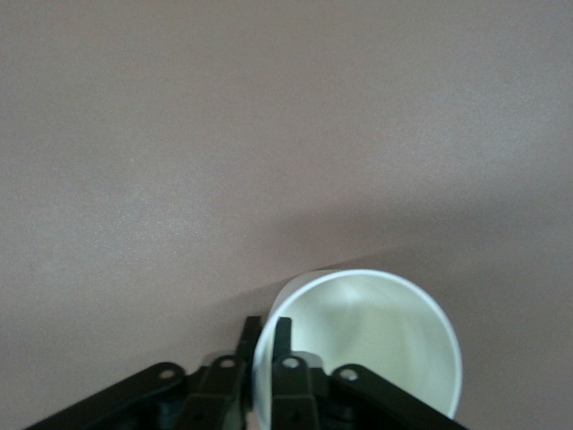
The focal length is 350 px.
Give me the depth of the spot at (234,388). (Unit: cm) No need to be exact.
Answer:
It's about 11 centimeters away.
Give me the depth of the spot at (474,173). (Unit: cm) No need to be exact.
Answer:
It's about 21 centimeters away.
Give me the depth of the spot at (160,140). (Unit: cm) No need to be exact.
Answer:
It's about 21 centimeters away.
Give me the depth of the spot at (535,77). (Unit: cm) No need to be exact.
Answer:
It's about 22 centimeters away.
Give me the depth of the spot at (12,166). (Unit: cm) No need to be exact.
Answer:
It's about 21 centimeters away.
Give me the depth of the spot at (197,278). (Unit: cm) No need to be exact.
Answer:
It's about 21 centimeters away.
